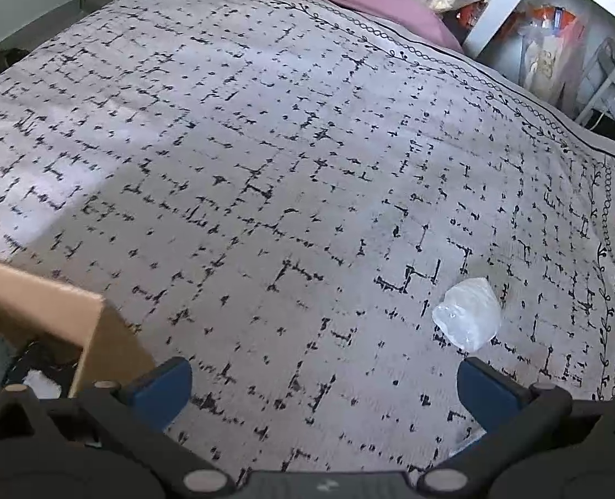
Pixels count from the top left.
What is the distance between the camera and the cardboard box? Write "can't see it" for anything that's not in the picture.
6.5 in

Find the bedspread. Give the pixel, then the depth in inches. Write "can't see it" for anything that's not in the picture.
[247, 143], 13.4 in

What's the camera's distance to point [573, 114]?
31.0 in

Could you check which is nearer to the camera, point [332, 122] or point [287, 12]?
point [332, 122]

